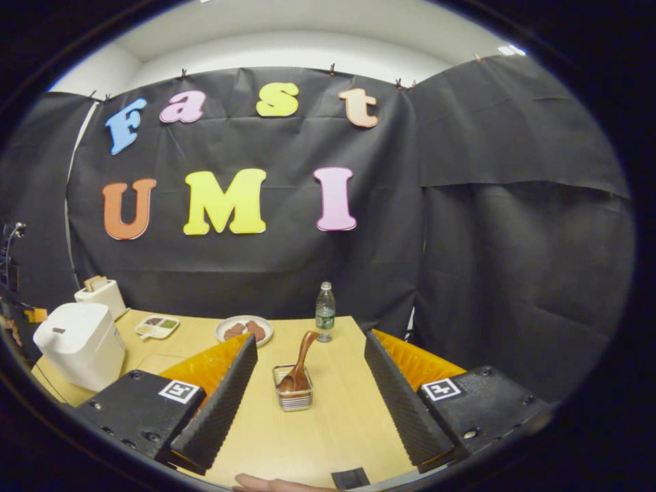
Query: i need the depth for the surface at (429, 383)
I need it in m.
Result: 0.070 m.
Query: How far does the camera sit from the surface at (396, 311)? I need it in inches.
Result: 42.1 in.
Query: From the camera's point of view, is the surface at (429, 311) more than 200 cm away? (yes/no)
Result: No.
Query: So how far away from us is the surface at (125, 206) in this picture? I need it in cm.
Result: 65.7 cm.
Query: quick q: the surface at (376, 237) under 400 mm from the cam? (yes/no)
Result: No.
